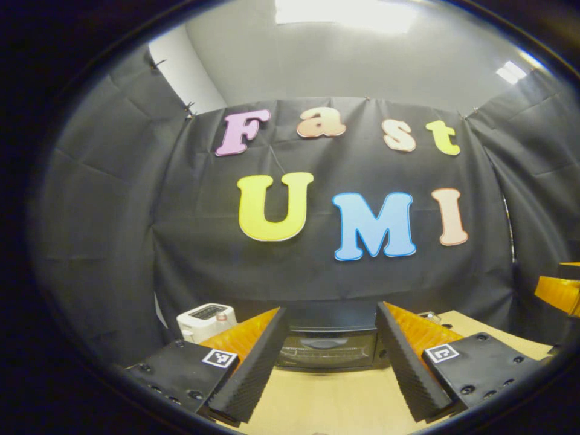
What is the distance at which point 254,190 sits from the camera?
87.6cm

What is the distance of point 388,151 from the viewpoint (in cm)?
82.7

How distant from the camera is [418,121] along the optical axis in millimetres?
852

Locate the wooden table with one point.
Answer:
[331,399]

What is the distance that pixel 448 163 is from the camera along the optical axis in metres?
0.755

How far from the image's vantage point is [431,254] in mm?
662

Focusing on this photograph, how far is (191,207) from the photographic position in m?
0.901

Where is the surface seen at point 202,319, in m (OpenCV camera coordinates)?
(-0.302, 0.363, 0.502)

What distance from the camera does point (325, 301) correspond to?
72.5cm

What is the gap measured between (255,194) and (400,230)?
2.185 ft

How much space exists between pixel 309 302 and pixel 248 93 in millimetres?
3026

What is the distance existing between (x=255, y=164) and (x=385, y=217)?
68.3 centimetres

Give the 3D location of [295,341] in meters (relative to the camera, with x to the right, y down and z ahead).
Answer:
(-0.004, 0.350, 0.395)

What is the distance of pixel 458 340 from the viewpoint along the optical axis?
0.047 meters

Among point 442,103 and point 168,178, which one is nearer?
point 168,178

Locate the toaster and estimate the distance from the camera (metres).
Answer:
[206,318], 0.518 metres

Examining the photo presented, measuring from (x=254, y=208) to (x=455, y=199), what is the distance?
0.980 metres

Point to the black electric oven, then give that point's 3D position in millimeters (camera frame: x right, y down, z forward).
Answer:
[328, 348], at (78, 373, 371)

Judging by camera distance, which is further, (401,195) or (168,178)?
(168,178)

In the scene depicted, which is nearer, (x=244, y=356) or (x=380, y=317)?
(x=244, y=356)
